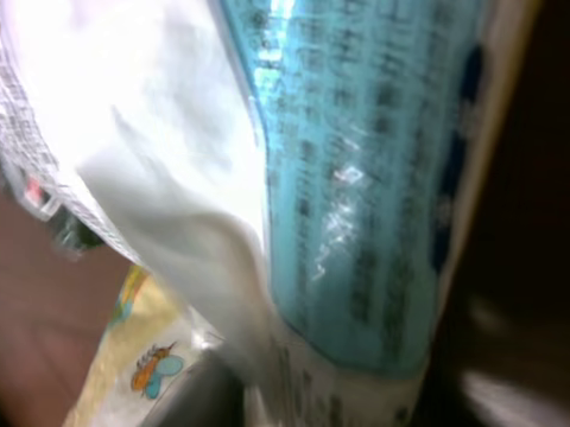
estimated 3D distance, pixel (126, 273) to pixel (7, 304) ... 6.7 inches
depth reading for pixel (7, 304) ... 10.8 inches
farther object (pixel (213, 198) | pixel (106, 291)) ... pixel (106, 291)
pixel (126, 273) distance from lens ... 6.6 inches
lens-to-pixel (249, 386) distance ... 2.6 inches
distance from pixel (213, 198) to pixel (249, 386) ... 1.6 inches
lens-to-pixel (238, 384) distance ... 2.6 inches
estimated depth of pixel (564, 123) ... 2.6 inches
